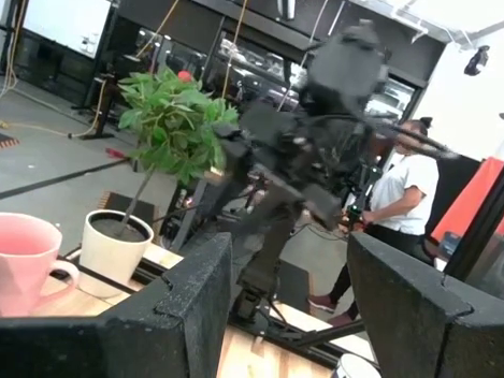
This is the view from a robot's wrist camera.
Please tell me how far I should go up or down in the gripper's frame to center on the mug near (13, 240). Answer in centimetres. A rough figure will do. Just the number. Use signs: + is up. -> -13
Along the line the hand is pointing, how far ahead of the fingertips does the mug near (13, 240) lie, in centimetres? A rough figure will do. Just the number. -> 25
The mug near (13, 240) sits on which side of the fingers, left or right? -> left
